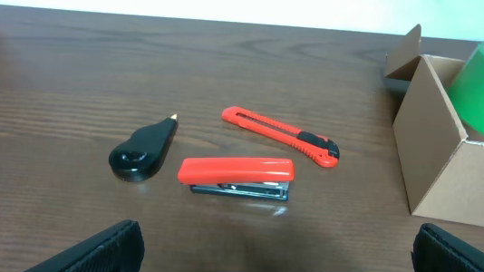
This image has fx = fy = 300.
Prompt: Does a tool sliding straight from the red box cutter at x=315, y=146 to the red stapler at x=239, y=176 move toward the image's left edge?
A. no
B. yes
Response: B

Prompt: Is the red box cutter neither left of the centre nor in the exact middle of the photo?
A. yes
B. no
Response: A

